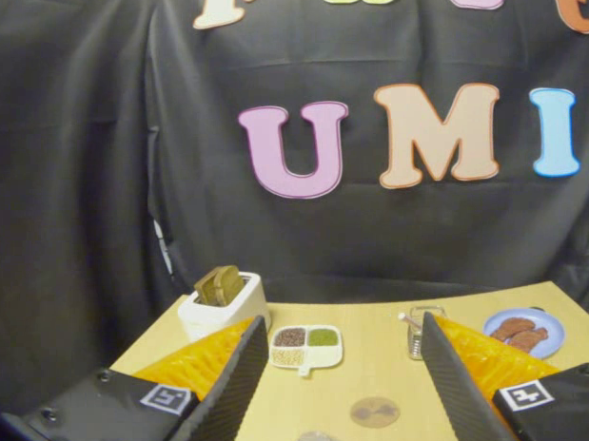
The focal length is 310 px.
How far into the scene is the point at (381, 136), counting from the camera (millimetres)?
Roughly 757 millimetres from the viewpoint.
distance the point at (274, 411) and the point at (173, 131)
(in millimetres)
Roughly 869 millimetres in a straight line.
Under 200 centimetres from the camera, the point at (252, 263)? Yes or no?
Yes
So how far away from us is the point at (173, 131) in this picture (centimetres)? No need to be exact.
I'd estimate 87 centimetres.
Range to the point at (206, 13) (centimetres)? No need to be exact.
It's about 74 centimetres away.
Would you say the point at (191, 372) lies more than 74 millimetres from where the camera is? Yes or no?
Yes
